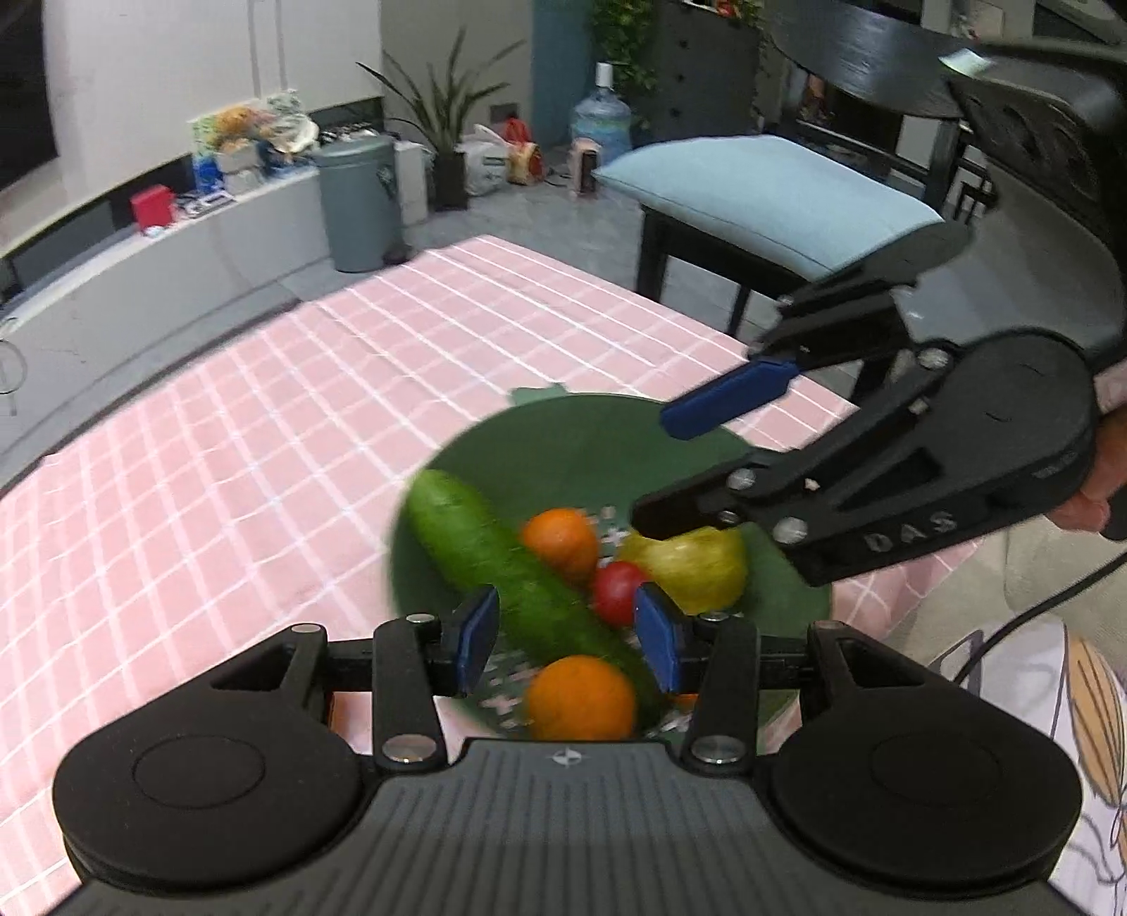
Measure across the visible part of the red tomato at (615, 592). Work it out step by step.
Physical span ≈ 2.9 cm
Edge pixels: (606, 621), (626, 561)
Apparent span = √((626 - 606)² + (621 - 561)²) = 63 px
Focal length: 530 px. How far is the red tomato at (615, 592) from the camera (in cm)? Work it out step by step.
Depth = focal length · physical span / apparent span = 530 · 2.9 / 63 = 24.4 cm
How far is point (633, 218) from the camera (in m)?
1.804
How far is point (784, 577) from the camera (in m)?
0.237
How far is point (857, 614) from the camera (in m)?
0.275
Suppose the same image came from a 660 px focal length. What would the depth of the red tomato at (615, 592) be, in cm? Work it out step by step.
Depth = focal length · physical span / apparent span = 660 · 2.9 / 63 = 30.4 cm
